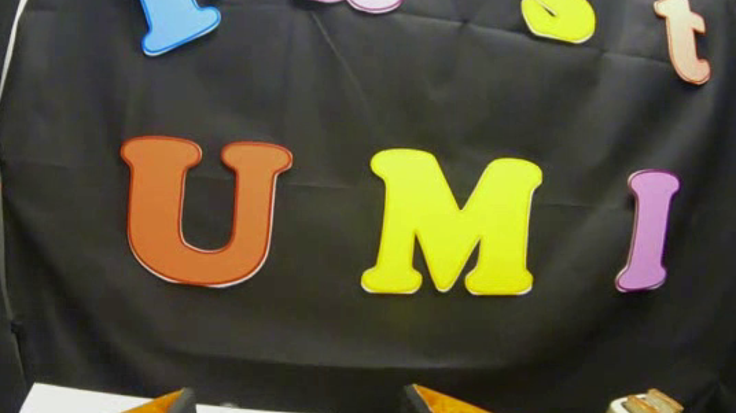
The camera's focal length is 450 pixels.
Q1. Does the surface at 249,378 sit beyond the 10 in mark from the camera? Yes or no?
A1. Yes.

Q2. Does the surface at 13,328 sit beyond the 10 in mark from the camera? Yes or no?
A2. Yes.

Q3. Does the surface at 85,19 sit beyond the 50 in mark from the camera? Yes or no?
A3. No.

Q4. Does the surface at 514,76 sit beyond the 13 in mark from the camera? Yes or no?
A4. Yes.

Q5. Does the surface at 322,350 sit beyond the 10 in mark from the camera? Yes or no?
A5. Yes.

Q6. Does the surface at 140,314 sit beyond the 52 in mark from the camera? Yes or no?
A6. No.

